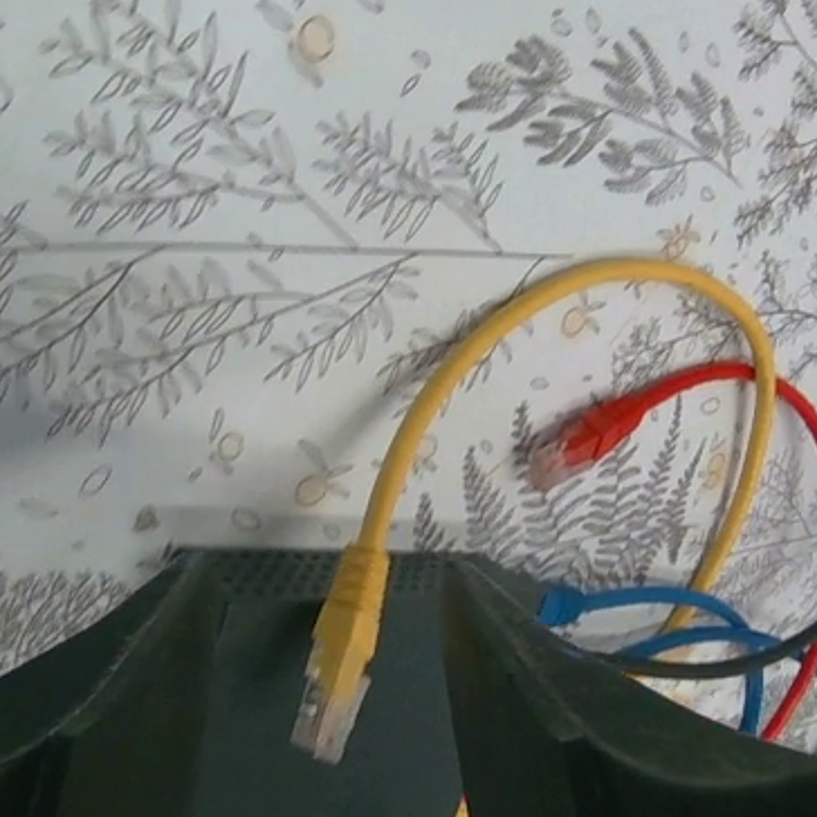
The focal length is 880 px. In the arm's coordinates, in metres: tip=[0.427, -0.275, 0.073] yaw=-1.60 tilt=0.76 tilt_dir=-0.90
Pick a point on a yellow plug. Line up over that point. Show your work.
Yellow plug: at (344, 631)
Going straight down, the gripper lands at: (186, 475)
Gap right in the image ≈ 0.013 m
Gap up in the image ≈ -0.022 m
Image right, in the arm's axes = (cos(yaw), sin(yaw)) = (cos(-1.60), sin(-1.60)) = (-0.029, -1.000)
Image up, in the arm's axes = (-sin(yaw), cos(yaw)) = (1.000, -0.029)
Move = gap right * image right + gap up * image up = 0.013 * (-0.029, -1.000) + (-0.022) * (1.000, -0.029) = (-0.022, -0.012) m
Target = tip + move = (0.427, -0.275) + (-0.022, -0.012) = (0.405, -0.287) m
Length of the move = sqrt((-0.022)^2 + (-0.012)^2) = 0.025 m
Lined up before moving (within 0.02 m)? 0.025 >= 0.02, so no
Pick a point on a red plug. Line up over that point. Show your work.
Red plug: at (593, 434)
Going straight down, the gripper lands at: (186, 475)
Gap right in the image ≈ 0.116 m
Gap up in the image ≈ -0.012 m (measured parallel to the ground, though from here the point appears above the landing spot)
Image right, in the arm's axes = (cos(yaw), sin(yaw)) = (cos(-1.60), sin(-1.60)) = (-0.029, -1.000)
Image up, in the arm's axes = (-sin(yaw), cos(yaw)) = (1.000, -0.029)
Move = gap right * image right + gap up * image up = 0.116 * (-0.029, -1.000) + (-0.012) * (1.000, -0.029) = (-0.015, -0.116) m
Target = tip + move = (0.427, -0.275) + (-0.015, -0.116) = (0.412, -0.391) m
Length of the move = sqrt((-0.015)^2 + (-0.116)^2) = 0.117 m
Lined up before moving (within 0.02 m)? 0.117 >= 0.02, so no
